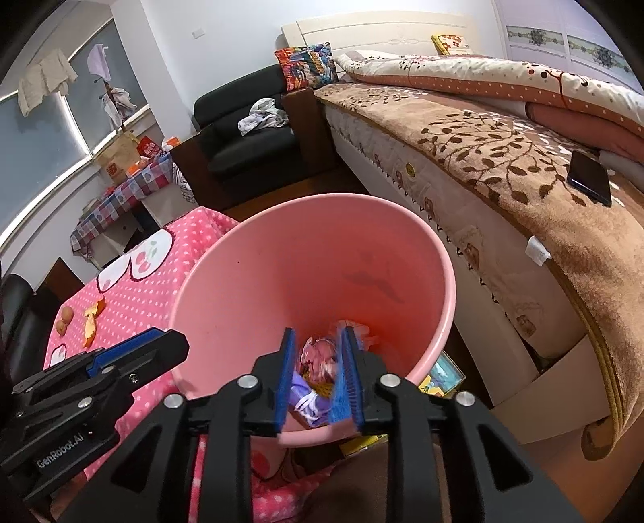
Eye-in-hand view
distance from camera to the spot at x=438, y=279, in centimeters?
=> I'd say 15.7 cm.
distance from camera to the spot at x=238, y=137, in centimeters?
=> I'd say 139.2 cm.
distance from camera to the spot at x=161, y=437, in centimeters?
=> I'd say 4.8 cm.
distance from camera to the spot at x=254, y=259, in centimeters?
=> I'd say 26.8 cm.
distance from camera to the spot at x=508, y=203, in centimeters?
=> I'd say 22.6 cm.
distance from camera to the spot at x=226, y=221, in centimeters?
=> I'd say 43.3 cm.
